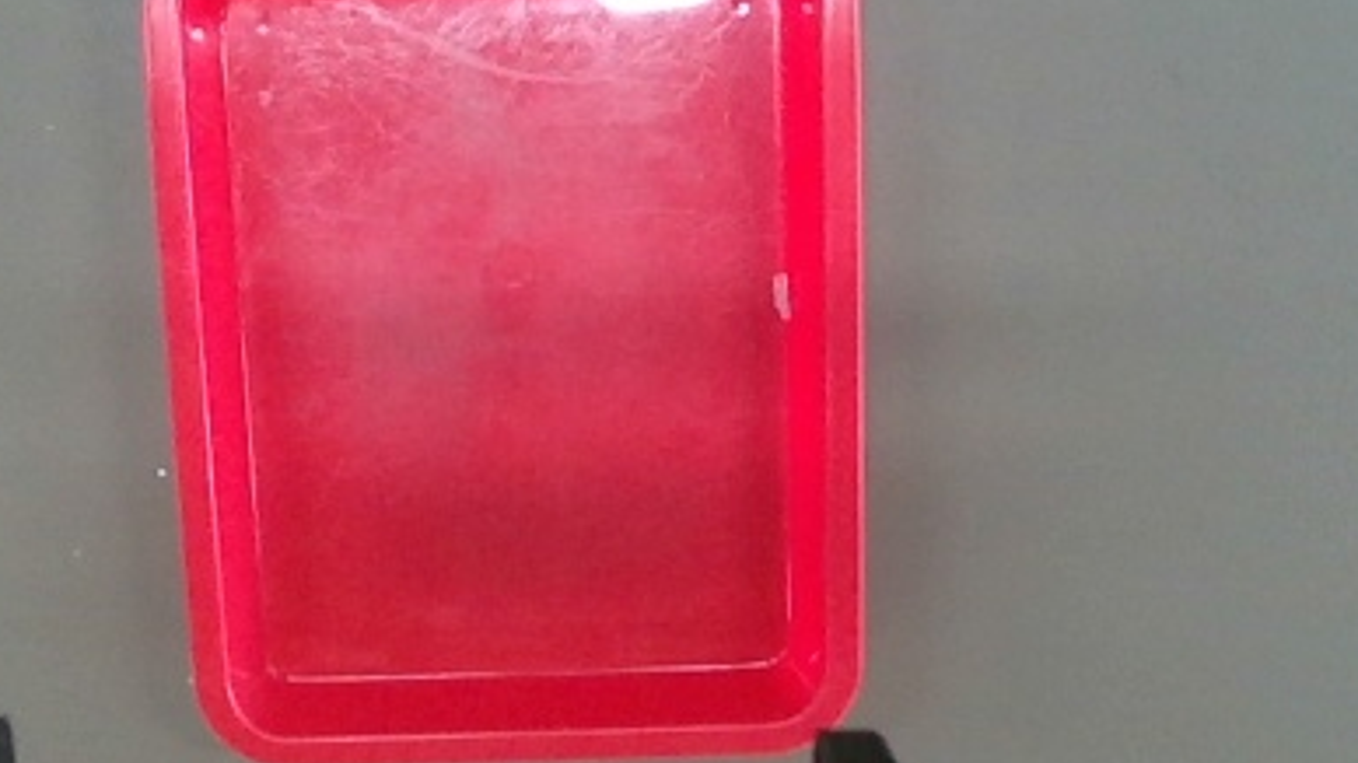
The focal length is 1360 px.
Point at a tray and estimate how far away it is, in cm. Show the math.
Pixel: (509, 330)
Edge pixels: (169, 346), (862, 322)
Apparent size = √((862 - 169)² + (346 - 322)²) = 693 px
True size ≈ 26.7 cm
Distance from the camera = focal length × true size / apparent size = 1360 × 26.7 / 693 = 52.4 cm
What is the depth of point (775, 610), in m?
0.558
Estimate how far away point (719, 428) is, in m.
0.548
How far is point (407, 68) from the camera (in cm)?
53.1
